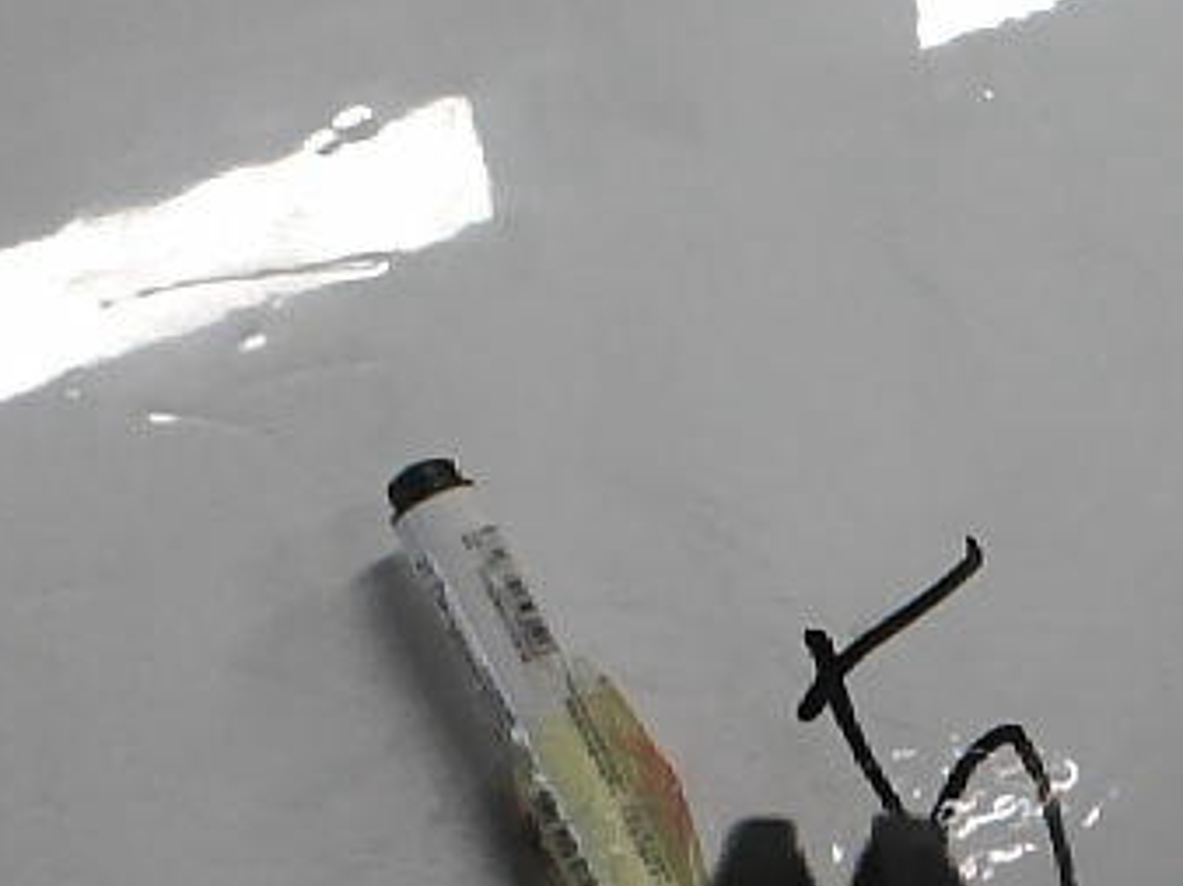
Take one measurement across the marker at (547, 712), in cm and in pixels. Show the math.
Real span ≈ 2.1 cm
Edge pixels: (501, 738), (608, 679)
Apparent span = √((608 − 501)² + (738 − 679)²) = 122 px
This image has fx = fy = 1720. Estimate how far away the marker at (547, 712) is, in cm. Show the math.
Depth = focal length × real span ÷ apparent span = 1720 × 2.1 ÷ 122 = 29.6 cm
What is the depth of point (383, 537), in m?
0.307
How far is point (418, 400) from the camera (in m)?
0.320
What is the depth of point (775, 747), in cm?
32.6
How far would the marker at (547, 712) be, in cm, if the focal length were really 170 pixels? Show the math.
Depth = focal length × real span ÷ apparent span = 170 × 2.1 ÷ 122 = 2.9 cm
